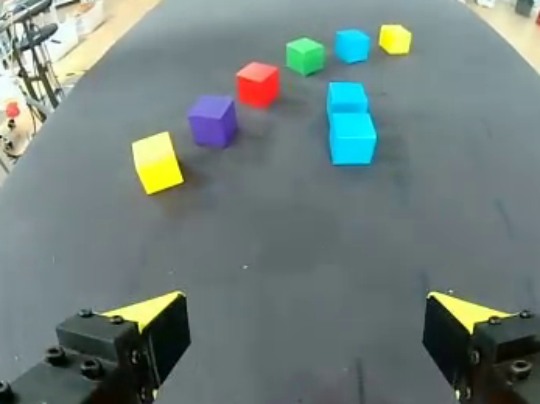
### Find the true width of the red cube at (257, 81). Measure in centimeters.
The red cube at (257, 81): about 4.0 centimeters.

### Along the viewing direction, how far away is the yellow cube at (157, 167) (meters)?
That's 0.213 meters.

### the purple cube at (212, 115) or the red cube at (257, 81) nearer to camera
That's the purple cube.

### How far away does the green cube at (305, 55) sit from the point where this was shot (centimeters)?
The camera is 33.0 centimeters from the green cube at (305, 55).

